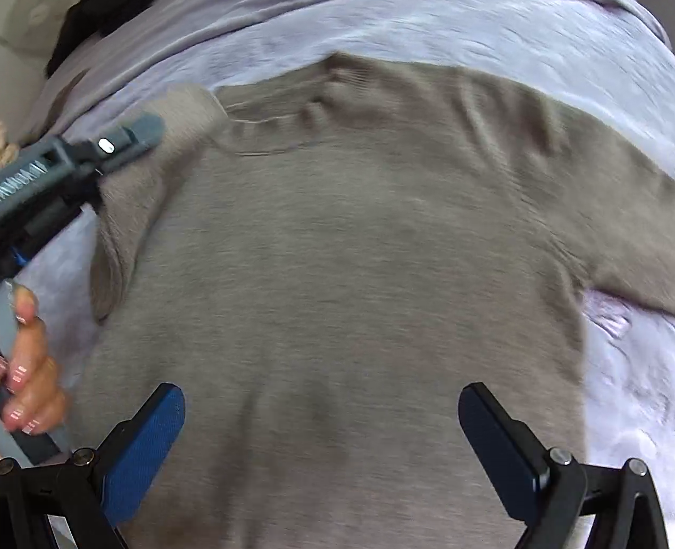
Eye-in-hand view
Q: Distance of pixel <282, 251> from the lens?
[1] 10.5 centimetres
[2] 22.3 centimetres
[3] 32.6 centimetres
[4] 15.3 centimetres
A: 2
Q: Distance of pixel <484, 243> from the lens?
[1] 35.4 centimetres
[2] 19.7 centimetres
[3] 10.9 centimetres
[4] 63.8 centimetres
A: 2
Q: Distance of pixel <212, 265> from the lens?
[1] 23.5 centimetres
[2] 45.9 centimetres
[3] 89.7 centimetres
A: 1
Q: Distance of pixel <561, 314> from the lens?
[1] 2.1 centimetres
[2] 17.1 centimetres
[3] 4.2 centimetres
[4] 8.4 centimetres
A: 2
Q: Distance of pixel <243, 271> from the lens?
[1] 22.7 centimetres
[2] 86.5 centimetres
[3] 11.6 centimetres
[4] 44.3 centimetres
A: 1
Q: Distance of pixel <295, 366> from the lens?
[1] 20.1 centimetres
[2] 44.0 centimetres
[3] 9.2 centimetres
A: 1
